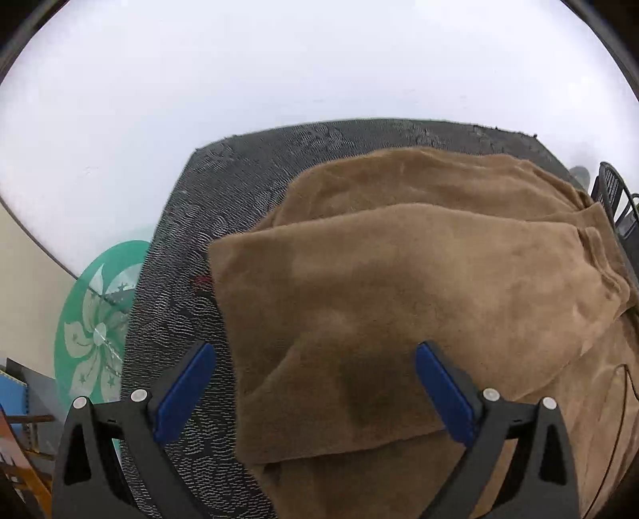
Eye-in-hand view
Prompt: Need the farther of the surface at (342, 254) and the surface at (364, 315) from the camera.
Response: The surface at (342, 254)

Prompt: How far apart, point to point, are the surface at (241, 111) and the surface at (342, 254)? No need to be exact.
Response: About 32 cm

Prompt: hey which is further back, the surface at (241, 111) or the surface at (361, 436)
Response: The surface at (241, 111)

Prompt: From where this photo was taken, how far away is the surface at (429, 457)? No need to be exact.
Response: About 9 cm

